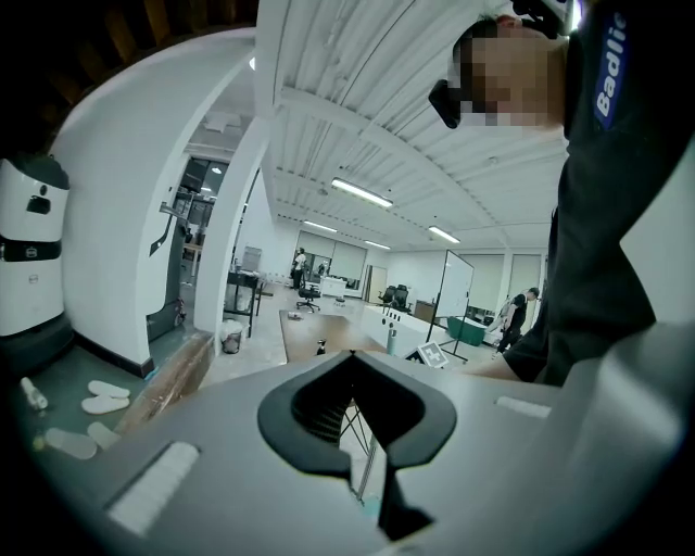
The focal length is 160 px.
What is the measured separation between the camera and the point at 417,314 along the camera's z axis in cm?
506.0

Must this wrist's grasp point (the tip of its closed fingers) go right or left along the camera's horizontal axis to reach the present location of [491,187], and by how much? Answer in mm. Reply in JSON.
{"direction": "right", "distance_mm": 2209}

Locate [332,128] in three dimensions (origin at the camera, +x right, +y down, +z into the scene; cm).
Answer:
(-21.2, -184.8, 168.7)

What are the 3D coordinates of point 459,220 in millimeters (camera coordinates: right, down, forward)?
(2600, -1231, 3345)

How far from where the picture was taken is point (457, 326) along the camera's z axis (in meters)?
3.787

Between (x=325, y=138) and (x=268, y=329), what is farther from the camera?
(x=268, y=329)

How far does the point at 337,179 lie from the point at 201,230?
6675mm

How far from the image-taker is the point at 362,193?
104.71 inches

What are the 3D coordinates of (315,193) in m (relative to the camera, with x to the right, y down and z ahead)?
(-0.827, -1.933, 3.717)

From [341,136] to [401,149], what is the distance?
31.84 inches

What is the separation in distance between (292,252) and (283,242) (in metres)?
0.526

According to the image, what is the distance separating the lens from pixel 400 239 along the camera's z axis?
218.33 inches

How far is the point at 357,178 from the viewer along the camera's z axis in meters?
2.795

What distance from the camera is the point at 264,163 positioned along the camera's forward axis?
227.7 cm

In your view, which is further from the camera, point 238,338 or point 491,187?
point 491,187

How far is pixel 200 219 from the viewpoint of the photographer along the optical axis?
17.344 ft

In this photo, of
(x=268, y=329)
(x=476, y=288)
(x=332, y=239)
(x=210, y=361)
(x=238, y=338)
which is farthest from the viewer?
(x=332, y=239)

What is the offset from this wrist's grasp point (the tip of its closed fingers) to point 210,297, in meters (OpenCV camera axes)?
(-1.352, 0.178, 1.185)

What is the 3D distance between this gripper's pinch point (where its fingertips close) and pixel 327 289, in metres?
5.560

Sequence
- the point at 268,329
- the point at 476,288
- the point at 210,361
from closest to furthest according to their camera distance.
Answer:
the point at 210,361 → the point at 268,329 → the point at 476,288

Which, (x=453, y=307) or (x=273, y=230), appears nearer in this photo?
(x=453, y=307)

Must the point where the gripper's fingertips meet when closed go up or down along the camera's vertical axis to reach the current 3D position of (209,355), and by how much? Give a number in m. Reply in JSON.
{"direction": "down", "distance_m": 0.716}

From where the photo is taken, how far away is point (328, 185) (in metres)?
3.010

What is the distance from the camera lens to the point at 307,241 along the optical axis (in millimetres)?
5432

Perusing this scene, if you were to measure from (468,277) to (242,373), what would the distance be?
11.087 feet

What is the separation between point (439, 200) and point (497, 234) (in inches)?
68.53

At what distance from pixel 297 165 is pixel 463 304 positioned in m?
3.830
